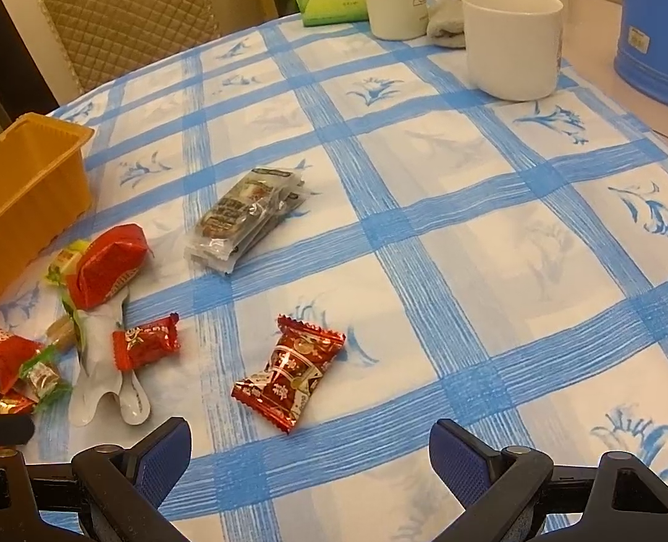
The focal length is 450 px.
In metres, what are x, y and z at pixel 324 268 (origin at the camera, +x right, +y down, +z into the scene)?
(-0.005, -0.001, 0.262)

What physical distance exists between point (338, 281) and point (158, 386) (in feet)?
0.37

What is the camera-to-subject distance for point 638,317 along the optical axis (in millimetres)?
201

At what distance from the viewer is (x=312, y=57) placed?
47.4 centimetres

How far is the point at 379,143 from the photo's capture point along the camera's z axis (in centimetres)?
33.5

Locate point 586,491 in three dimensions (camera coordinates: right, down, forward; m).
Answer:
(0.052, 0.043, 0.076)

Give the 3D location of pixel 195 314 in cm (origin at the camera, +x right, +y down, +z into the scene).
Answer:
(-8.0, 2.4, 25.9)

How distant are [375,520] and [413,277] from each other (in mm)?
127

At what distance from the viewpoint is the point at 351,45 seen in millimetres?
477

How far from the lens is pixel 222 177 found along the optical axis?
34.5 cm

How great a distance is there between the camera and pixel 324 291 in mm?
251

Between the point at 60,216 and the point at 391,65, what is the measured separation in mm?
336

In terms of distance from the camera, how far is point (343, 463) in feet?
0.61

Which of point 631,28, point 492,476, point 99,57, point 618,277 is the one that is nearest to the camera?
point 492,476

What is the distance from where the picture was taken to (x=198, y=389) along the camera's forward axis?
0.734 feet

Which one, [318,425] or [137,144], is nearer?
[318,425]

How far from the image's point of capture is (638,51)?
325mm

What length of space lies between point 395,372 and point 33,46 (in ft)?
5.03

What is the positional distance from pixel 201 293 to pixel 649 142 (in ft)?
1.13

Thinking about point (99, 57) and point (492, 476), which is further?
point (99, 57)

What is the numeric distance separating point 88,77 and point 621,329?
4.282 ft

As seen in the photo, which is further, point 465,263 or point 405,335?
point 465,263

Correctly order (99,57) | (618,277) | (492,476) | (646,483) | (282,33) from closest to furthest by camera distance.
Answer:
1. (646,483)
2. (492,476)
3. (618,277)
4. (282,33)
5. (99,57)
